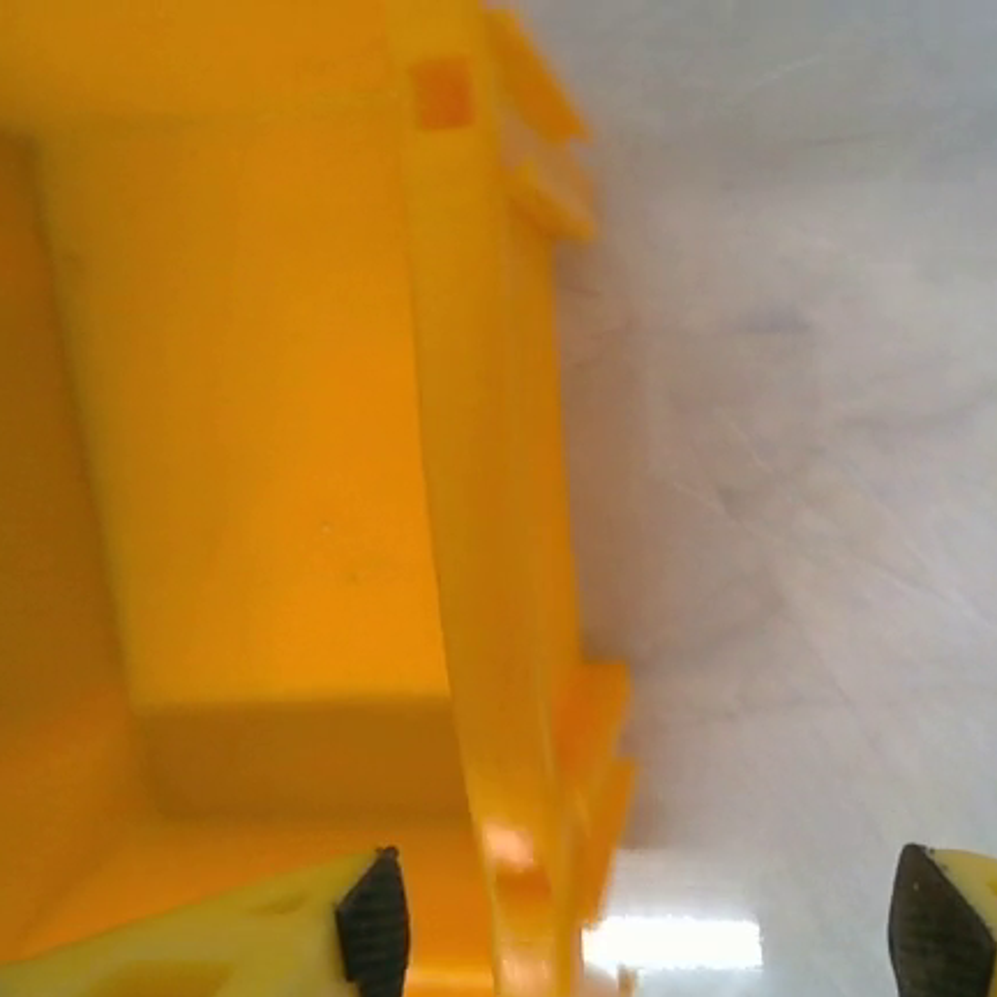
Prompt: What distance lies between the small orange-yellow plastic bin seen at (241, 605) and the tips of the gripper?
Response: 12.7 centimetres

